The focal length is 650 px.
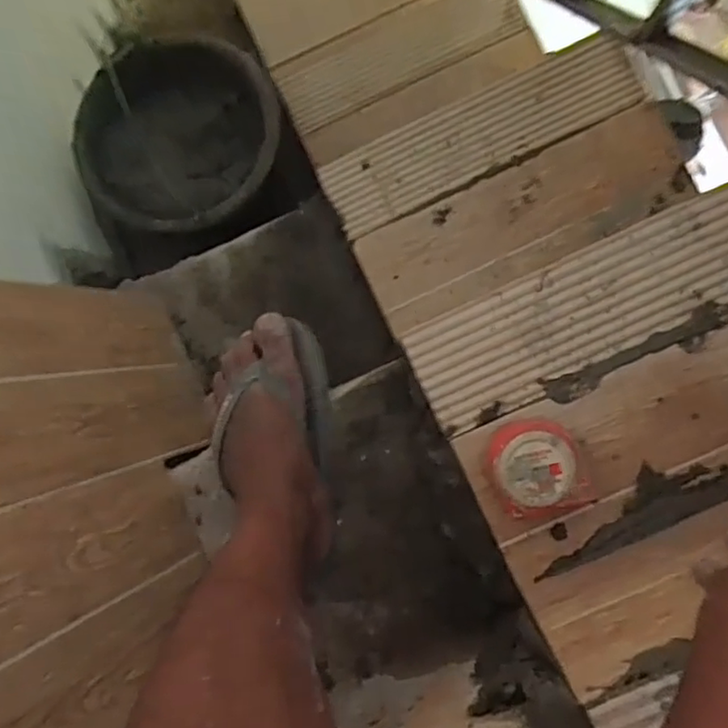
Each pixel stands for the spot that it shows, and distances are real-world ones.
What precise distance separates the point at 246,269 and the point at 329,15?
1.987 feet

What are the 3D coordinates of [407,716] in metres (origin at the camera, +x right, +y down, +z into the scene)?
(0.033, 0.269, 0.496)

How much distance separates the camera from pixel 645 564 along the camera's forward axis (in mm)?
473

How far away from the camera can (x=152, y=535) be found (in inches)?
22.67

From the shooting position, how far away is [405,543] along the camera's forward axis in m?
0.622

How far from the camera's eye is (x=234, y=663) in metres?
0.334

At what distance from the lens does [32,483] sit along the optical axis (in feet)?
1.757

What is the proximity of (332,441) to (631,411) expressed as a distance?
0.266m

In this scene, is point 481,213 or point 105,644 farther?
point 481,213

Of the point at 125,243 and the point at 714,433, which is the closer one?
the point at 714,433

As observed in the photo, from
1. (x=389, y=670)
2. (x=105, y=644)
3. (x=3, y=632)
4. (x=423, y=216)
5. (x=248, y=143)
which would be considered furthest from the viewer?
(x=248, y=143)

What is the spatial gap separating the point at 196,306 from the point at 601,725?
683 mm

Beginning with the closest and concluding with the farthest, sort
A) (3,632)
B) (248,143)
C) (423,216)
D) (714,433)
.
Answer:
1. (3,632)
2. (714,433)
3. (423,216)
4. (248,143)

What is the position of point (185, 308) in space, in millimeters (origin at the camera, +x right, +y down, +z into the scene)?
(-234, -73, 850)

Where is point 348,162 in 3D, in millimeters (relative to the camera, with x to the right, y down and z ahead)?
(-19, -248, 801)

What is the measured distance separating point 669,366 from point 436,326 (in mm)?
199

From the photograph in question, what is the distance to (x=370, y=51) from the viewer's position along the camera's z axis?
3.380 ft

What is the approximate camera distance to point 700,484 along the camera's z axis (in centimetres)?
54.1

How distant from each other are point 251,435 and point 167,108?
577 millimetres

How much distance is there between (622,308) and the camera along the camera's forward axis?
1.797ft

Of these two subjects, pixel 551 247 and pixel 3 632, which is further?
pixel 551 247

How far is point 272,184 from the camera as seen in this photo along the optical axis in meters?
1.094

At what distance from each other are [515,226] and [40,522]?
0.592 metres
